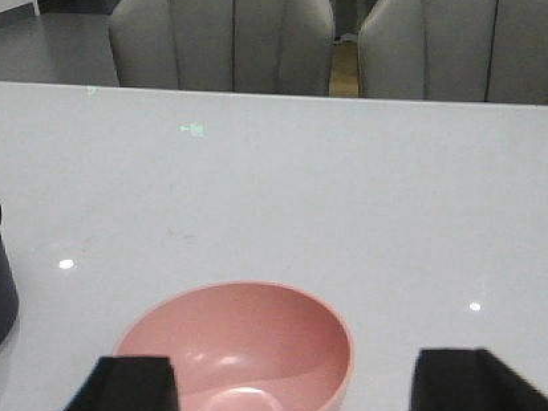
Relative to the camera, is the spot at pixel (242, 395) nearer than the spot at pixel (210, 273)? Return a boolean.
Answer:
True
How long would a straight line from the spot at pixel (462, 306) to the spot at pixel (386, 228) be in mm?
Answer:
Close to 125 millimetres.
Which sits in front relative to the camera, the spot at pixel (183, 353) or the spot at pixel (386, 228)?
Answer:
the spot at pixel (183, 353)
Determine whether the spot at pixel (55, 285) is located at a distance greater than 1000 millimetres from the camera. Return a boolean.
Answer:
False
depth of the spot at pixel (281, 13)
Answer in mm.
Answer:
1300 millimetres from the camera.
